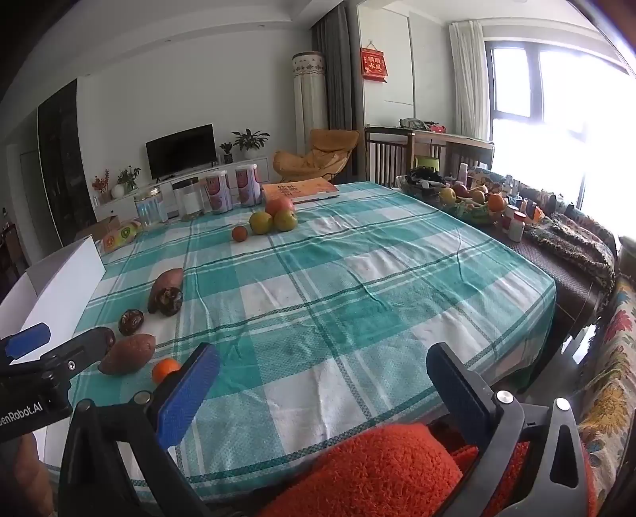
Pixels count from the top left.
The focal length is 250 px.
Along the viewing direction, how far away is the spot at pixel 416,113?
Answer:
233.4 cm
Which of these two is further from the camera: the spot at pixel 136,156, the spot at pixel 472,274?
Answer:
the spot at pixel 136,156
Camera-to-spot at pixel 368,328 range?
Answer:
27.0 cm
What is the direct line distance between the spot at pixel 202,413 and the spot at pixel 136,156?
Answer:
324.5 cm
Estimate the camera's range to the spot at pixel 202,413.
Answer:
18.0 cm
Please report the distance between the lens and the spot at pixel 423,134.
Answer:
168.1 cm
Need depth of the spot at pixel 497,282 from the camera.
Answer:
31.9 cm
